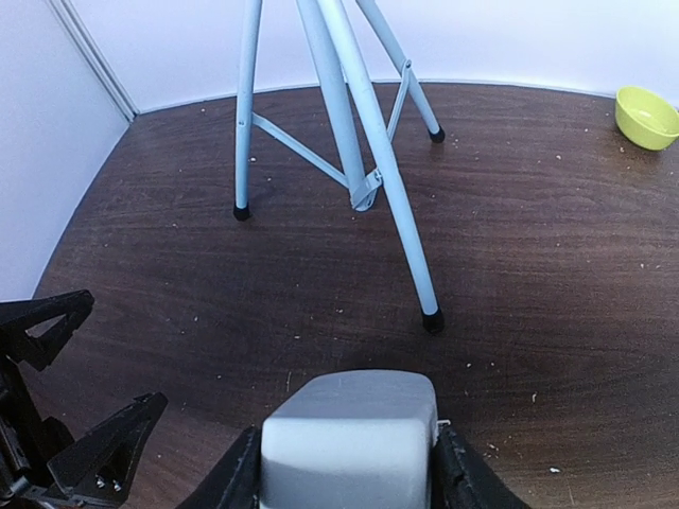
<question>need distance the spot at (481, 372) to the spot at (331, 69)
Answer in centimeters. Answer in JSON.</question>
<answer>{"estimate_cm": 27.4}</answer>
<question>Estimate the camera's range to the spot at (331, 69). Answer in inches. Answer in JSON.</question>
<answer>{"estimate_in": 9.3}</answer>
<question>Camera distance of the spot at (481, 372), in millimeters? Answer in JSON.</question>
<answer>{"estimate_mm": 287}</answer>
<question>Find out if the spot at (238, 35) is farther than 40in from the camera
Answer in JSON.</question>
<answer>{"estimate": false}</answer>
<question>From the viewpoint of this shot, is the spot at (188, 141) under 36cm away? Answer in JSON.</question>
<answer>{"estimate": false}</answer>
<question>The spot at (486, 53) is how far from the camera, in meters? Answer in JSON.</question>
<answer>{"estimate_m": 0.470}</answer>
